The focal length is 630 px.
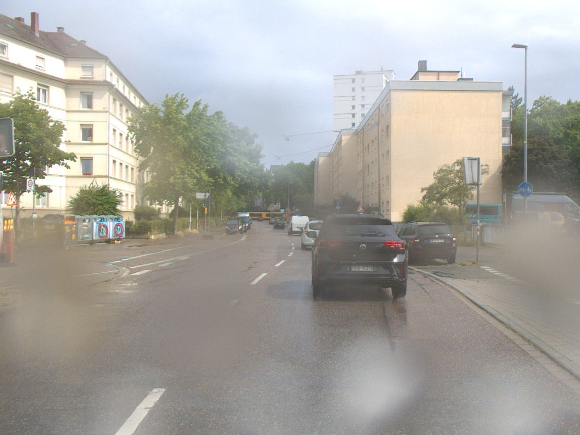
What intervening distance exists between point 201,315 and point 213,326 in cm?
94

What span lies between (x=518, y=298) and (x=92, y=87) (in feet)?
187

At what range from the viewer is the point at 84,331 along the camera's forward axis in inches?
338

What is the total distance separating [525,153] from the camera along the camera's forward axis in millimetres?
65441

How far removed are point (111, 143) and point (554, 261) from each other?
50986 mm

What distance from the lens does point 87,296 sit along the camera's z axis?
1224 centimetres

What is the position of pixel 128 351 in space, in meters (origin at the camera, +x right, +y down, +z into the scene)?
(-1.81, 1.43, 7.17)

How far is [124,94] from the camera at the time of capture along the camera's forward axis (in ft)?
235

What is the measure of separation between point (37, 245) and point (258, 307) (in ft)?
95.5

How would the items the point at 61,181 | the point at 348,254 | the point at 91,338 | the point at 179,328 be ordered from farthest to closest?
the point at 61,181 → the point at 348,254 → the point at 179,328 → the point at 91,338

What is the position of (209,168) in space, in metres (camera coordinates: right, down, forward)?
(-6.53, -3.78, 51.45)

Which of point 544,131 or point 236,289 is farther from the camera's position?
point 544,131

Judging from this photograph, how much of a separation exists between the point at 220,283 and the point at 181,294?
2127mm

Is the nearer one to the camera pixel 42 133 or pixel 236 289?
pixel 236 289

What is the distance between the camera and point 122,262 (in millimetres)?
22278

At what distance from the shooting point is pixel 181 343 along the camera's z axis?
7547 millimetres

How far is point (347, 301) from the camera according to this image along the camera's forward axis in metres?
10.9

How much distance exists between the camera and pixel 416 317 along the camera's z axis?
1076 cm

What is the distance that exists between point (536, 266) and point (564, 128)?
56.7 metres

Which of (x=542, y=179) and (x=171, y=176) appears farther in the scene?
(x=542, y=179)

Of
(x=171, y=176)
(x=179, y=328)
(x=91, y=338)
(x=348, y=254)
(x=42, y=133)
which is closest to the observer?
(x=91, y=338)

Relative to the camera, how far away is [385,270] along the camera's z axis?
10894 mm

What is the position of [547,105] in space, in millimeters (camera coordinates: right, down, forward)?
(29528, -12220, 70356)
